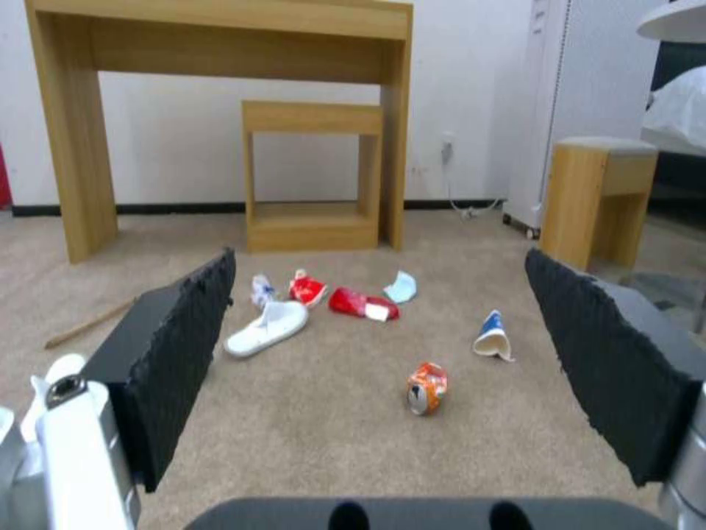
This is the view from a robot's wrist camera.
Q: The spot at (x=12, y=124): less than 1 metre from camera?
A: no
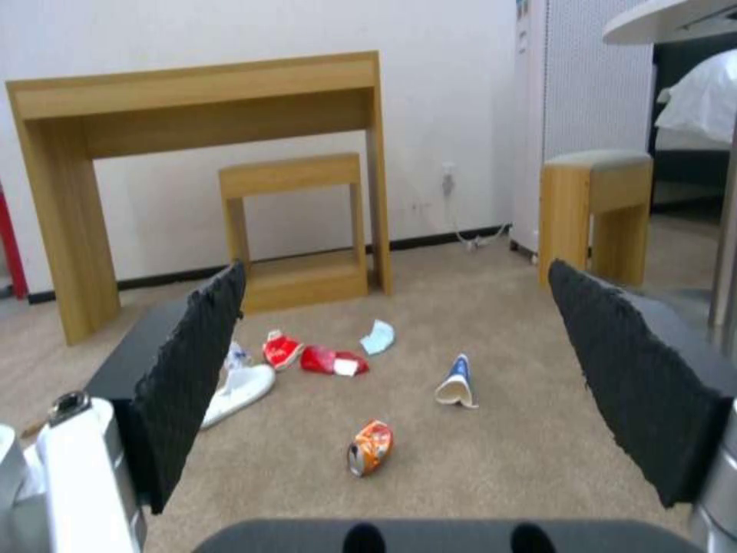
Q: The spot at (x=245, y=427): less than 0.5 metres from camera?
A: no
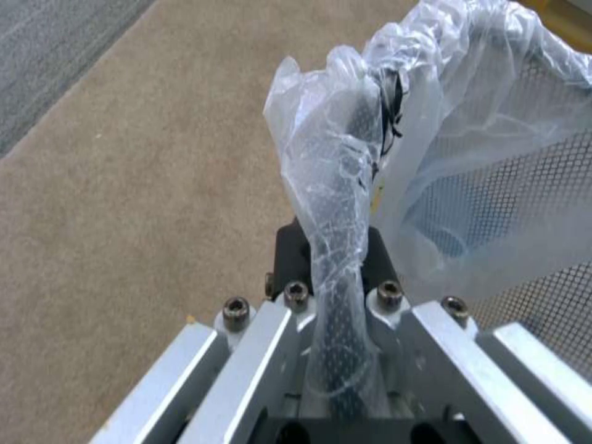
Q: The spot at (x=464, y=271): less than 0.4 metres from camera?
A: yes
